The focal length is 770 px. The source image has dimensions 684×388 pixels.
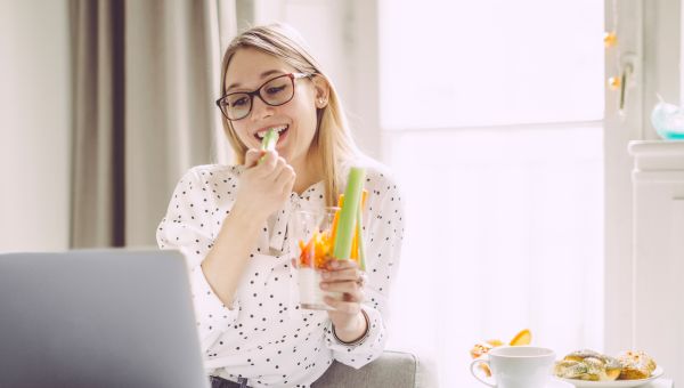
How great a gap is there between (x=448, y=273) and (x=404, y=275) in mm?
158

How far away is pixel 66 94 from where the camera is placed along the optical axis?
245cm

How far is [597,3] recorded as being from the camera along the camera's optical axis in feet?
7.94

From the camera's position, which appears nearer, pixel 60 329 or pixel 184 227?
pixel 60 329

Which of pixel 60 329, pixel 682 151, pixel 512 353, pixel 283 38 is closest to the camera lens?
pixel 60 329

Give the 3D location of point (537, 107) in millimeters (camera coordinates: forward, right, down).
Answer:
(2518, 639, -281)

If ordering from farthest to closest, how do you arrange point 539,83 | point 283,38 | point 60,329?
point 539,83
point 283,38
point 60,329

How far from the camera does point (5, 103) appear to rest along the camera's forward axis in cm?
216

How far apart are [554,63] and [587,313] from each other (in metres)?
0.81

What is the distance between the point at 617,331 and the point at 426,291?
2.08ft

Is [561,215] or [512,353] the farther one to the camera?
[561,215]

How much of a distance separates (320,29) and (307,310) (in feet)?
5.51

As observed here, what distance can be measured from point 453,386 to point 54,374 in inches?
77.9

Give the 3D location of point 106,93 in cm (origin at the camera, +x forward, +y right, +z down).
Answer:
(239, -73, -31)

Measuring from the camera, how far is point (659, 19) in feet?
7.61

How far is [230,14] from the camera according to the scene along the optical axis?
240cm

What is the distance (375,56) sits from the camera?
271 centimetres

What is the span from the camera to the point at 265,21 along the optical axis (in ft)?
8.32

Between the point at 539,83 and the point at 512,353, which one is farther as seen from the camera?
the point at 539,83

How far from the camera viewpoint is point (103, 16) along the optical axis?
2377mm

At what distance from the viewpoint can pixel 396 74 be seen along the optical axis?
2705mm

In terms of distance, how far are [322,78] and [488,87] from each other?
104 centimetres

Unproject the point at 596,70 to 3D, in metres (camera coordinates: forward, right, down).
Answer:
(2.44, 0.81, -0.39)
